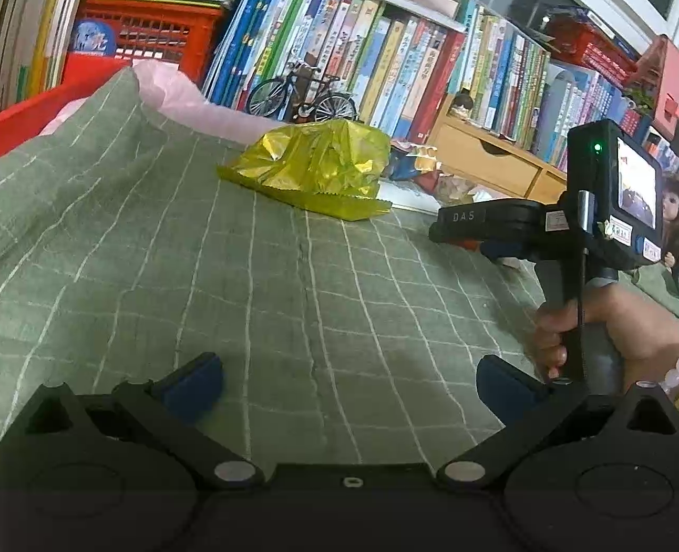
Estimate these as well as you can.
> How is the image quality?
Slightly soft and grainy
> Checking: how far is pixel column 599, row 379 from my camera right now in mm? Reply in plain English.
In this image, the depth of pixel column 599, row 379 is roughly 198 mm.
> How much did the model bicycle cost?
I can't tell the model bicycle's price from a photo.
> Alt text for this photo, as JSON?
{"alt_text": "A hand holds a black gripper device over a green striped cloth, with a shiny yellow bag, a model bicycle and rows of books behind."}
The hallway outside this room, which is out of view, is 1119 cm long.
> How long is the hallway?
The hallway is 1119 cm long.
